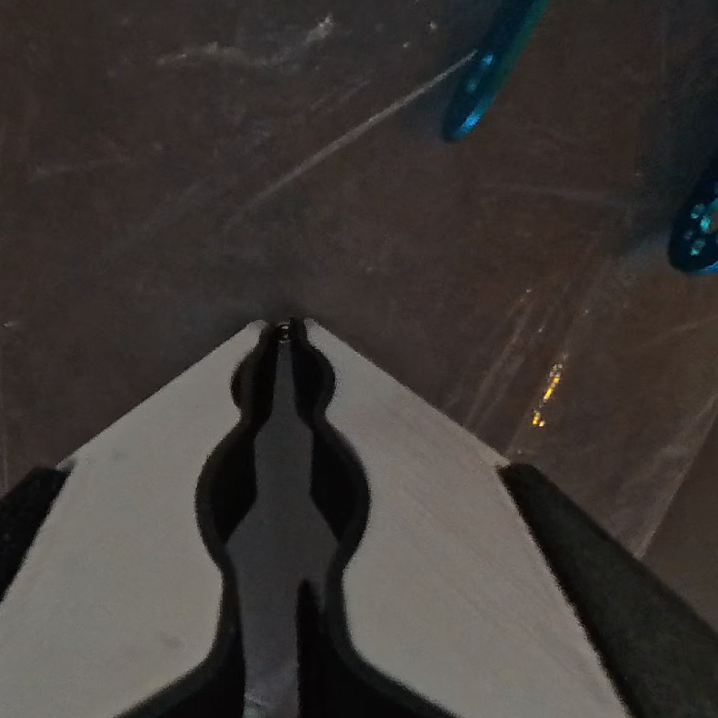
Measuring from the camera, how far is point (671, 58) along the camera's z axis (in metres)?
0.153

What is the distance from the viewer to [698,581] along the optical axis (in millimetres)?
183

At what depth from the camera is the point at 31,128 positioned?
138mm

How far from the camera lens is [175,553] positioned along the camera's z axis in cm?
8.0

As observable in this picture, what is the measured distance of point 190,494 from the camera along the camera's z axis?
8.8 cm

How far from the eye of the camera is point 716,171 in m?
0.156
